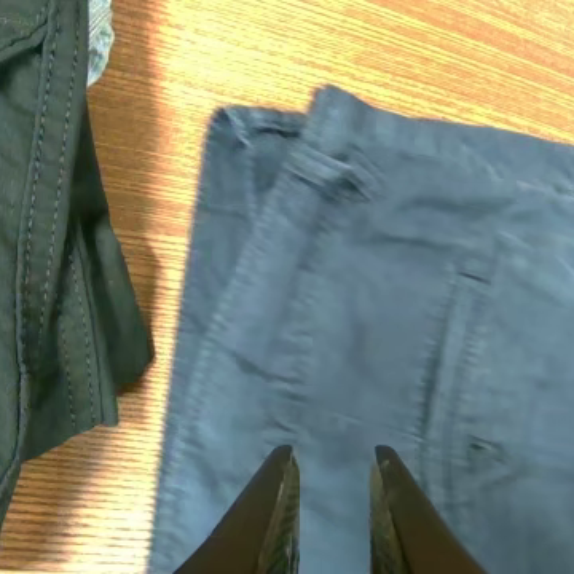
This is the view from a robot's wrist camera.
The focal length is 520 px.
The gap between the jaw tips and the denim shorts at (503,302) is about 18.3 centimetres.
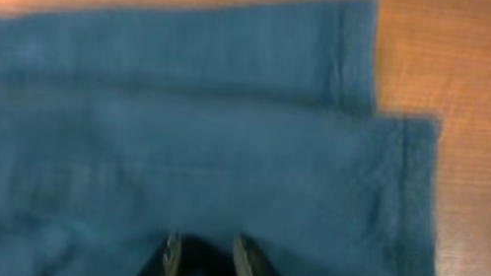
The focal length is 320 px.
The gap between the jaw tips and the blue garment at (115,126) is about 5.5 centimetres.
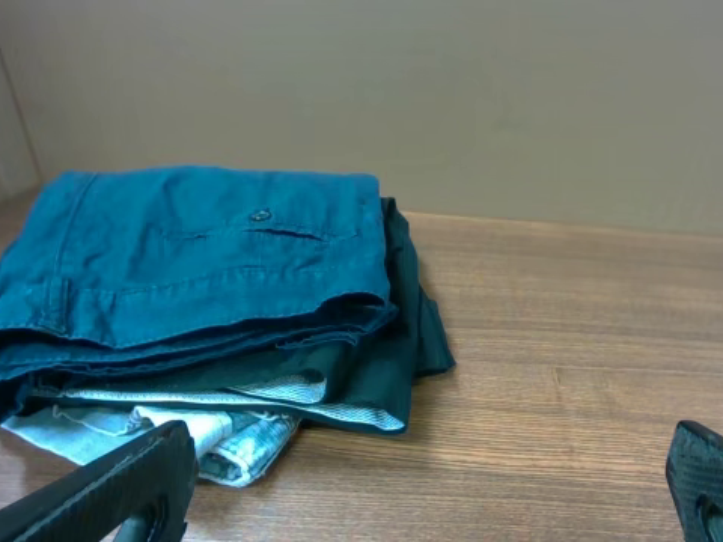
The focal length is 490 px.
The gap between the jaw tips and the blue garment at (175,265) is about 25.9 centimetres.
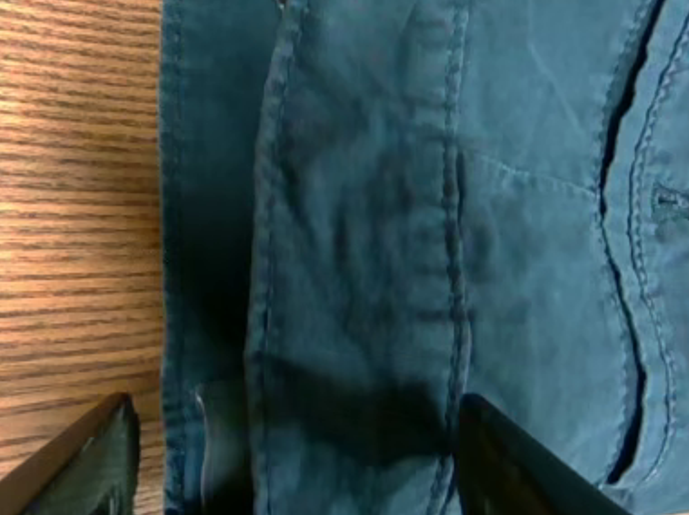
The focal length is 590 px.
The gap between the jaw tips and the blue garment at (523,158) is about 8.0 centimetres.
